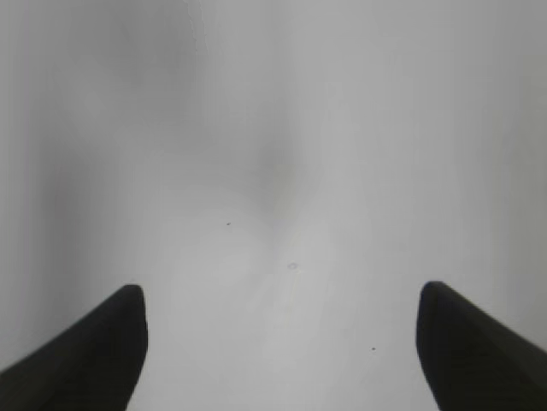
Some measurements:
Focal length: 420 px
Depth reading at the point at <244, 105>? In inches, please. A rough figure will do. ~11 inches.
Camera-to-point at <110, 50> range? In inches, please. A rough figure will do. ~10 inches.
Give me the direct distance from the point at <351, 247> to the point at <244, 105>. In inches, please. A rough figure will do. ~5 inches.
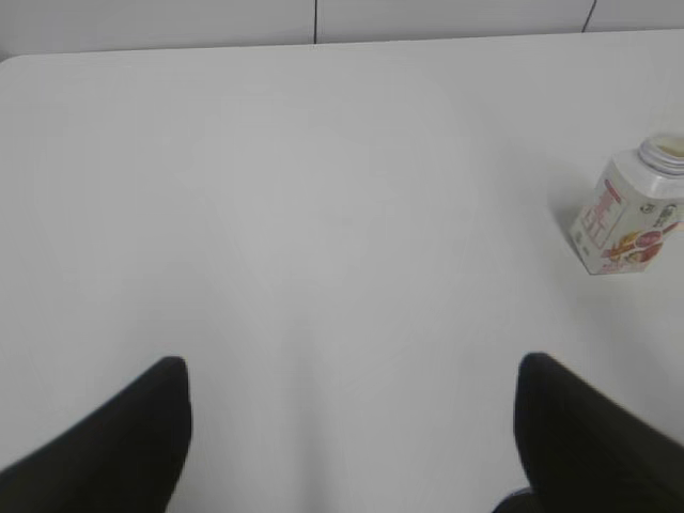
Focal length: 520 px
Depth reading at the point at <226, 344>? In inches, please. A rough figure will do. ~15 inches.
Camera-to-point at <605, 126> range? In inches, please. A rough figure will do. ~23 inches.
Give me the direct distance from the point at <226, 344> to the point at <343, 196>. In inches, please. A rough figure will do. ~7 inches.
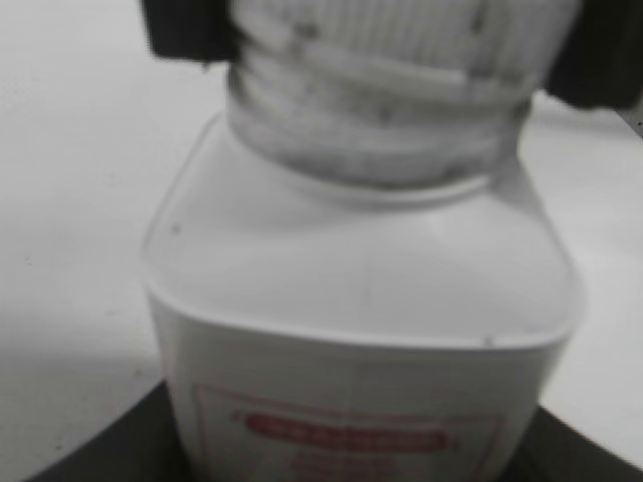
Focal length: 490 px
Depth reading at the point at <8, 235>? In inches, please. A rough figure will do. ~7 inches.
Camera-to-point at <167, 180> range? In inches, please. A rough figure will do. ~9 inches.
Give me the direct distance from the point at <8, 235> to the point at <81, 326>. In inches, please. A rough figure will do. ~2 inches.
